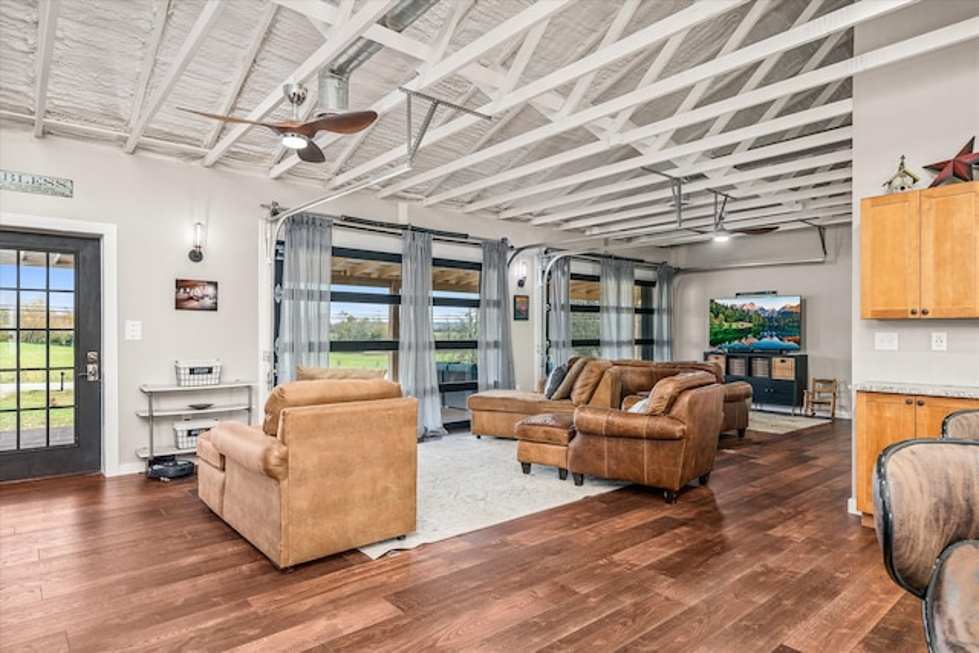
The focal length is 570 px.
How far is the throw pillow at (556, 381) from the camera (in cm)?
644.9
